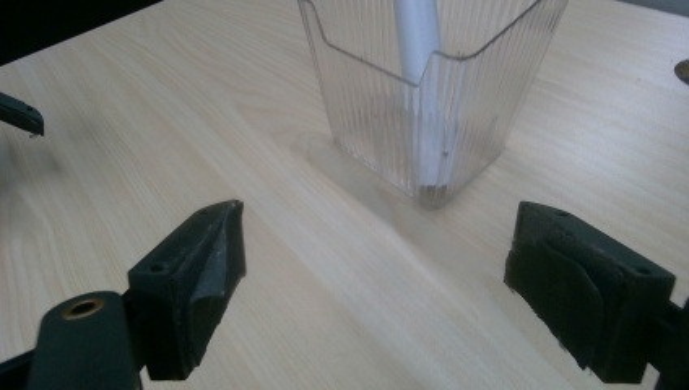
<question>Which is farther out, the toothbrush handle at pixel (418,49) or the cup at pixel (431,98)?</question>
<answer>The toothbrush handle.</answer>
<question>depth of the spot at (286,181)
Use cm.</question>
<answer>24.5 cm.</answer>
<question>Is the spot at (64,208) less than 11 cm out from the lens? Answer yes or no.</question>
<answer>No.</answer>
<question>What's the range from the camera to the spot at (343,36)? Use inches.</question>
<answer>8.7 in.</answer>
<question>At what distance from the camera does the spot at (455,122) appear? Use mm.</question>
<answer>159 mm.</answer>
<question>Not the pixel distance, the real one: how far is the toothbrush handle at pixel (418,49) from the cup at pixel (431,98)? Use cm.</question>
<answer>5.5 cm.</answer>
